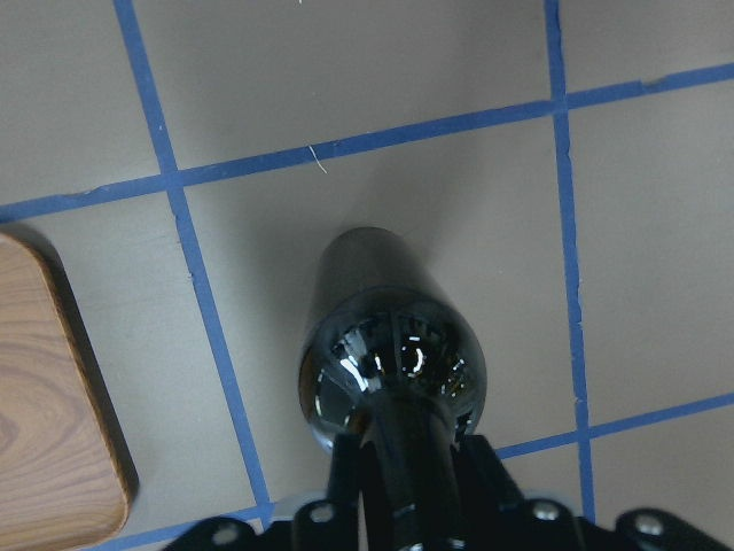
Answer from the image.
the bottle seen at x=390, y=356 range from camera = 7.0 inches
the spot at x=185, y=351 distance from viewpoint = 13.6 inches
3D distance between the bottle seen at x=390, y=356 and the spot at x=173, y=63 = 8.8 inches
